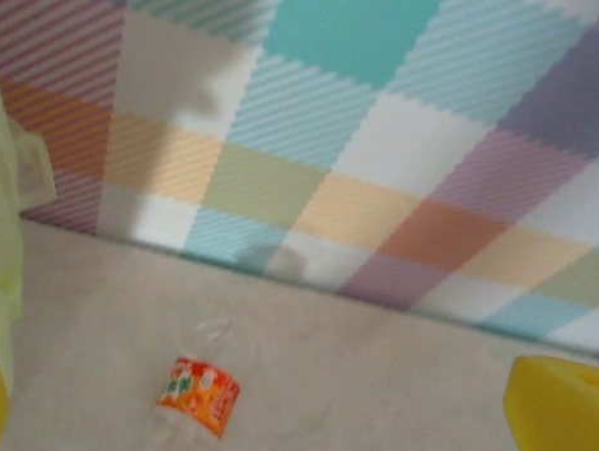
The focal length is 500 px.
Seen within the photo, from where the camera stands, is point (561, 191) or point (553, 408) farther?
point (561, 191)

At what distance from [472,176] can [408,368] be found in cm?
22.5

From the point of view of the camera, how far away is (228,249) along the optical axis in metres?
0.497

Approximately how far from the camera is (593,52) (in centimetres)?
31.4

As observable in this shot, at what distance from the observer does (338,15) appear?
29.4cm

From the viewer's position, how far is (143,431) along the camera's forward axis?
40.1cm

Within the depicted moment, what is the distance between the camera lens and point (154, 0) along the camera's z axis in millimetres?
286

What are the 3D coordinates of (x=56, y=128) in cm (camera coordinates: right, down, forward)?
(-19.0, -7.6, 37.0)

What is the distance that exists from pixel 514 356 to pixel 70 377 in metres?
0.472

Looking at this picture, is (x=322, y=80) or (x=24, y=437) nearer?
(x=322, y=80)

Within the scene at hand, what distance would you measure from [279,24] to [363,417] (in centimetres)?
36.0

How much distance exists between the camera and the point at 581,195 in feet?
1.387

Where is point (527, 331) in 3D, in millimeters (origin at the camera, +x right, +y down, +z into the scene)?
(265, 123, 618)

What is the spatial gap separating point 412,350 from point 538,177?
230 mm

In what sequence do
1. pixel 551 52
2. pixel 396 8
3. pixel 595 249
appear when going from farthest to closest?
1. pixel 595 249
2. pixel 551 52
3. pixel 396 8

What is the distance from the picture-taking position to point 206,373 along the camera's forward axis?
39.0 cm

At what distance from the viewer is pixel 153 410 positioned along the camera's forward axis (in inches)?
16.22

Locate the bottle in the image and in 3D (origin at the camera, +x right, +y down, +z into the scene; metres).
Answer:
(197, 396), at (-0.077, 0.129, 0.377)
